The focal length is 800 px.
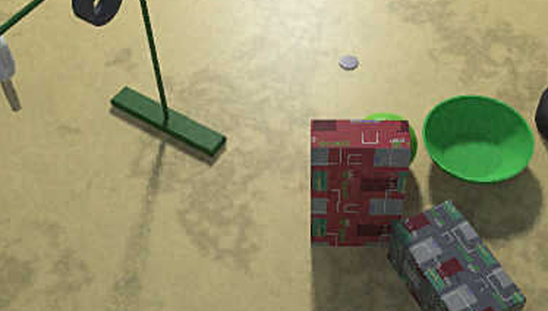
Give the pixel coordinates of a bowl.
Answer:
[478,140]

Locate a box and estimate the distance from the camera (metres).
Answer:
(356,181), 0.796 metres

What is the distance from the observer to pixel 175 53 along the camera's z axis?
1084mm

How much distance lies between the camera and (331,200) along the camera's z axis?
0.825 m

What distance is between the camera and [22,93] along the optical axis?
1.050 m

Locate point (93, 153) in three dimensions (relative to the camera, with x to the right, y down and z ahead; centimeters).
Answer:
(-22.0, -0.3, 98.6)

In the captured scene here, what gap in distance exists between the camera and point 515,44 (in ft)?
3.522

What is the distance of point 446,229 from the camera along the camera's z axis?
83.0 cm

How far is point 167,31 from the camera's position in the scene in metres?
1.111

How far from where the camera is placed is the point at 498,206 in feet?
3.018

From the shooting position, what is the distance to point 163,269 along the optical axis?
34.93 inches
